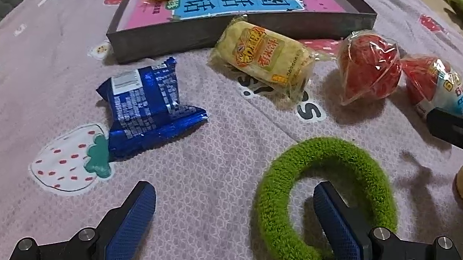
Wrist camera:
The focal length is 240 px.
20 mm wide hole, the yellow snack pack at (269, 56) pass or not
No

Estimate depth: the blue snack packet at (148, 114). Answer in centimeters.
14.6 cm

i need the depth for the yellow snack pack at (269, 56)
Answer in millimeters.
176 mm

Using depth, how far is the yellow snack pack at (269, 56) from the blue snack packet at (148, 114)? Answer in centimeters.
9.7 cm

